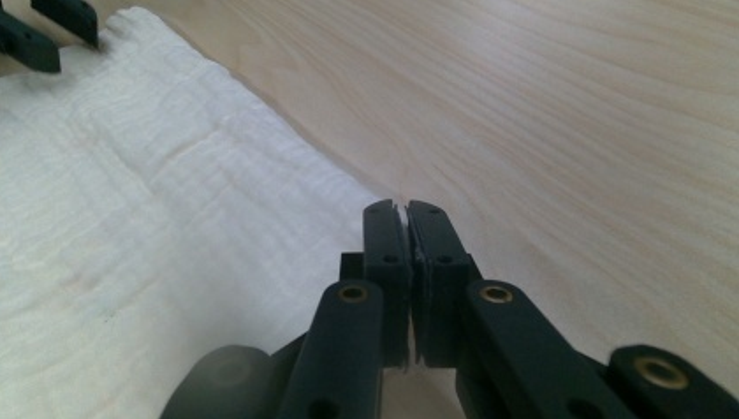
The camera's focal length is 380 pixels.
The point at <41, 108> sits 8.6 inches from the camera.
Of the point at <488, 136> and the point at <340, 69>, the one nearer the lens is the point at <488, 136>.
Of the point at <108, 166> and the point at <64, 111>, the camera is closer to the point at <108, 166>.
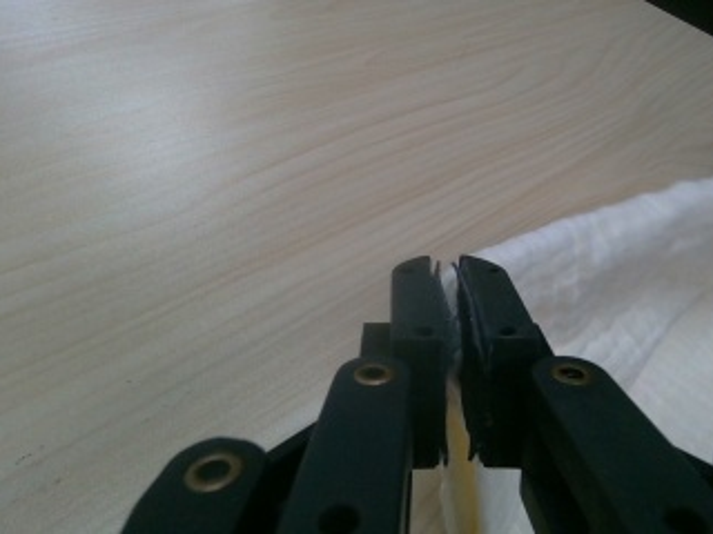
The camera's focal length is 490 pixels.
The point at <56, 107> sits 8.9 inches from the camera.
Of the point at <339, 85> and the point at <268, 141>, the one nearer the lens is the point at <268, 141>.
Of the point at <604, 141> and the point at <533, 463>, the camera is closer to the point at <533, 463>.
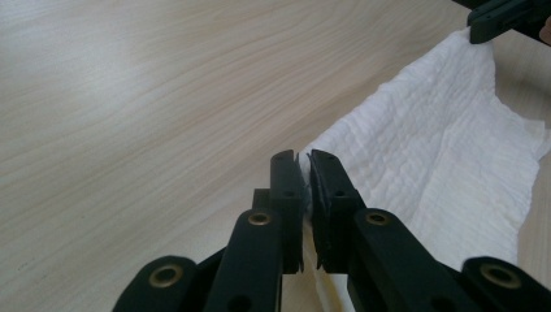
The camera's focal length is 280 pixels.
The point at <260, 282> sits 2.1 inches from the camera.
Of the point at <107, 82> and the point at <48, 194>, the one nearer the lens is the point at <48, 194>.
